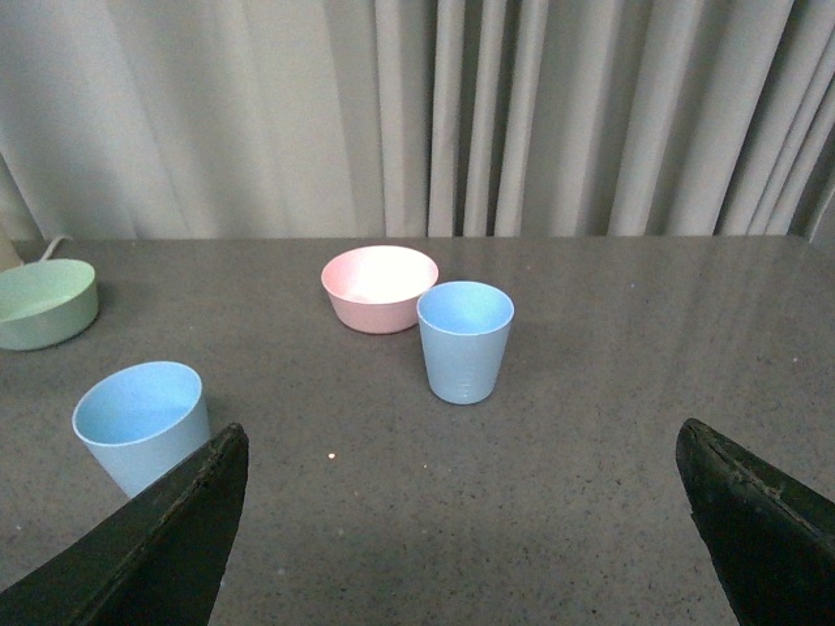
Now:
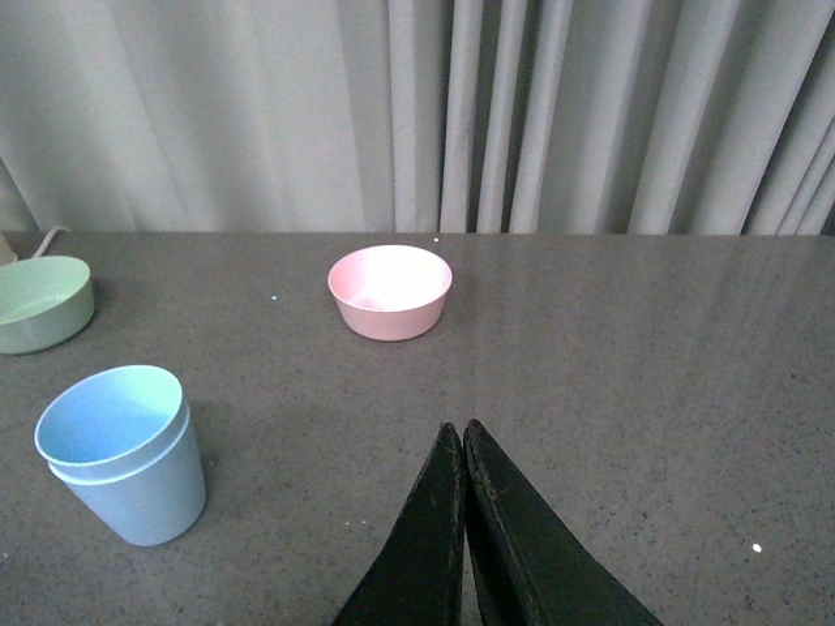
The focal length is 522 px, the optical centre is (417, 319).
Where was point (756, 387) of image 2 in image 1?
[724, 370]
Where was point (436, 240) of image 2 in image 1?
[424, 243]
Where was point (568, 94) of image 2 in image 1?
[545, 103]
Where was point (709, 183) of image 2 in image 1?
[681, 186]
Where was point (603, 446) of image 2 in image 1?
[580, 423]
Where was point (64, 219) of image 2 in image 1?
[67, 228]
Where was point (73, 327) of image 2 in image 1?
[79, 326]
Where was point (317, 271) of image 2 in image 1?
[311, 272]
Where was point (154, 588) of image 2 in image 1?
hidden
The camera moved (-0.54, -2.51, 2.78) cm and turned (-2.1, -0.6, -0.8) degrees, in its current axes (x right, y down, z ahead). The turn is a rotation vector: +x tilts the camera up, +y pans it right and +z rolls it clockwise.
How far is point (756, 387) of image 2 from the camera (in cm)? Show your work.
In image 1: (724, 370)
Lens distortion: small
Without the rotation = (724, 370) rotated by (2.1, 0.6, 0.8) degrees = (730, 355)
Shift in y = 355 - 387 = -32 px
Pixels from centre = 355 - 319 = 36 px
Depth = (focal length * move down - pixels from centre * move ahead) / shift = (522 * (-2.51) - 36 * 2.78) / (-32) = (-1310.22 - 100.08) / (-32) = -1410.3 / (-32) = 44.1 cm
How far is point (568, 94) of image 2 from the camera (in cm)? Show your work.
In image 1: (545, 103)
Lens distortion: small
Without the rotation = (545, 103) rotated by (2.1, 0.6, 0.8) degrees = (556, 82)
Shift in x = 556 - 568 = -12 px
Pixels from centre = 556 - 417 = 139 px
Depth = (focal length * move right - pixels from centre * move ahead) / shift = (522 * (-0.54) - 139 * 2.78) / (-12) = (-281.88 - 386.42) / (-12) = -668.3 / (-12) = 55.7 cm
